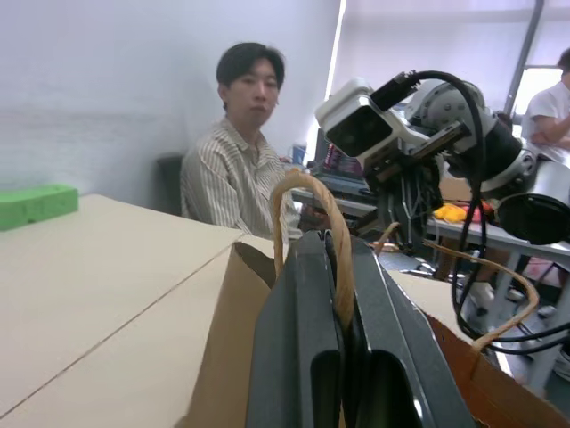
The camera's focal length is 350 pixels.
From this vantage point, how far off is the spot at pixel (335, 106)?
The spot at pixel (335, 106) sits about 25.7 cm away.
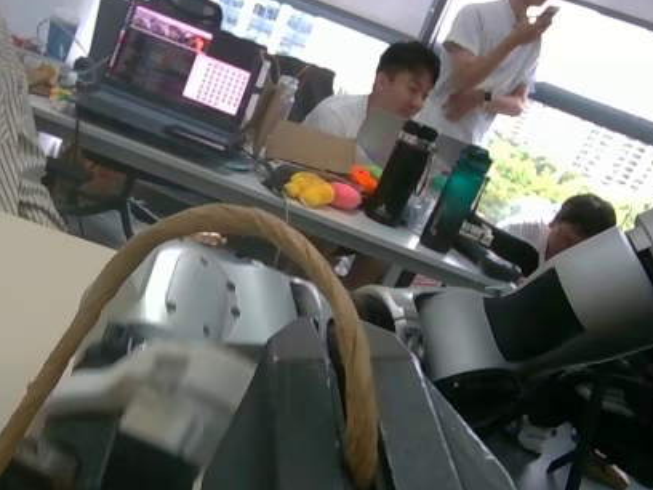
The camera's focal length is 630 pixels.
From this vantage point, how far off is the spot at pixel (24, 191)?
The spot at pixel (24, 191) sits about 103.4 cm away.
